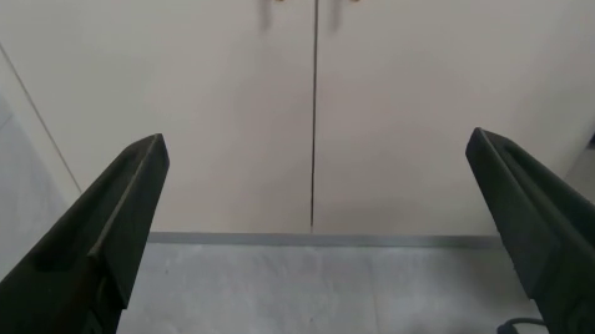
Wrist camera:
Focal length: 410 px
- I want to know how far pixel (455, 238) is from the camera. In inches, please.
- 32.1 in
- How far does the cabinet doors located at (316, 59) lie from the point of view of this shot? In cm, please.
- 48.5 cm
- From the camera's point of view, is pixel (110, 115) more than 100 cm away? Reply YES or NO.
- NO
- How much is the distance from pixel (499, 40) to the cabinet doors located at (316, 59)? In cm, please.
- 21.1 cm
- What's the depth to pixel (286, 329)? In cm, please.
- 71.7 cm
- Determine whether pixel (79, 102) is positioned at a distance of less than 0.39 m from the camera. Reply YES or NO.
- NO
